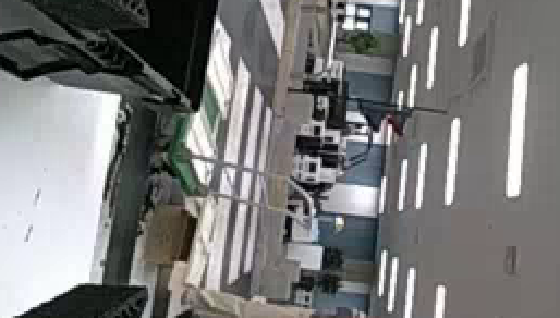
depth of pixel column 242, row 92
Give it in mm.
4811

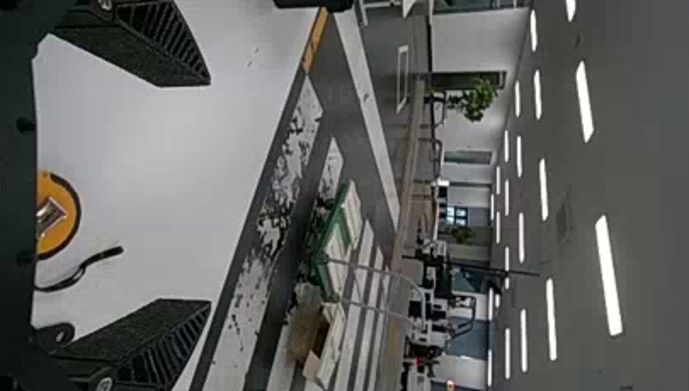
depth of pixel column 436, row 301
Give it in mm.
9784

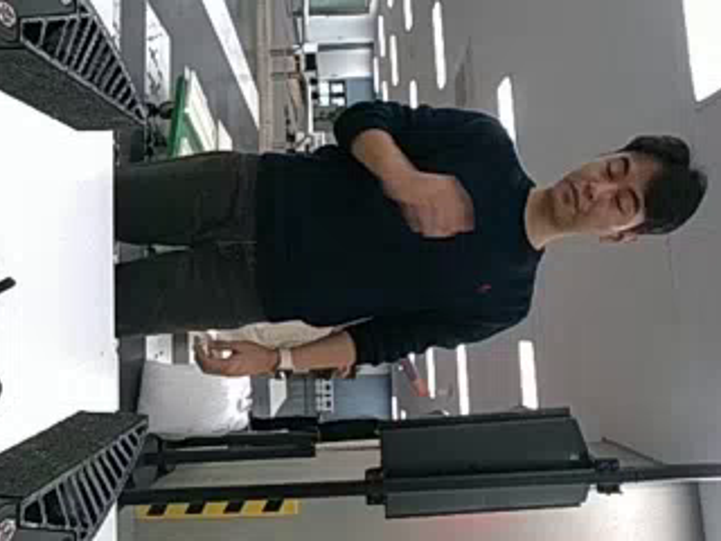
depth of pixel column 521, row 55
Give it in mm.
4387

